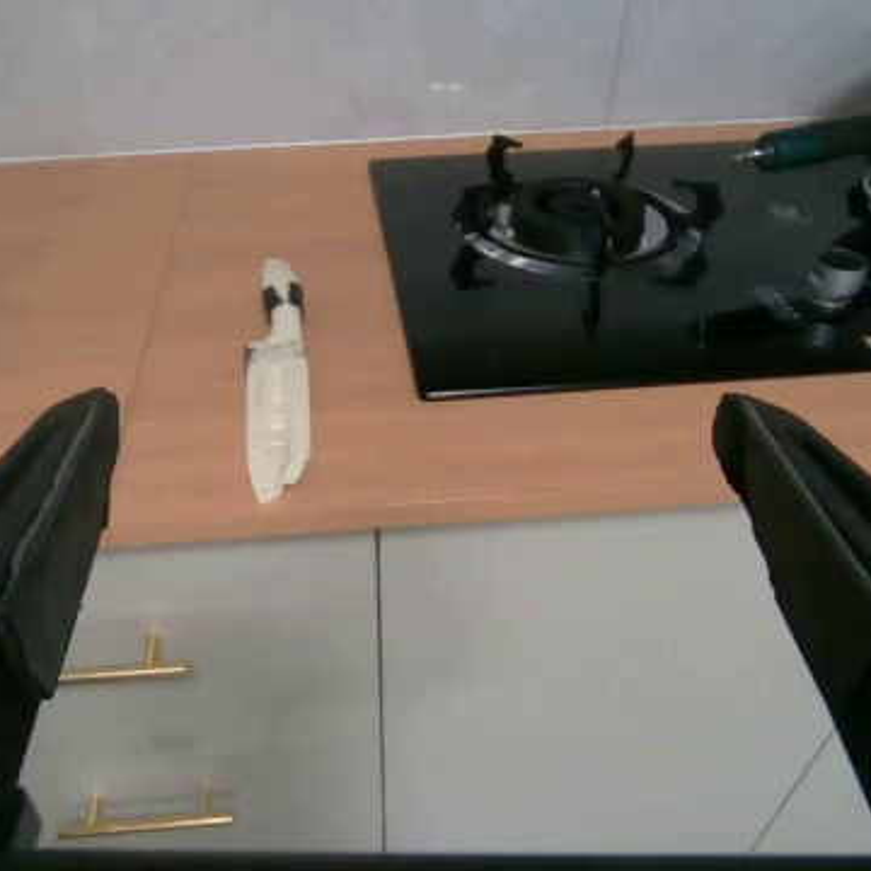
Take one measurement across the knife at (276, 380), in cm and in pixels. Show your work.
Real span: about 4.0 cm
Opposite edges: (248, 381), (306, 380)
Span in the image = sqrt((306 - 248)^2 + (381 - 380)^2) = 58 px
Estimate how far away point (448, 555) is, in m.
0.548
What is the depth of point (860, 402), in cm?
55.0
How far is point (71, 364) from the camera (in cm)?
58.2
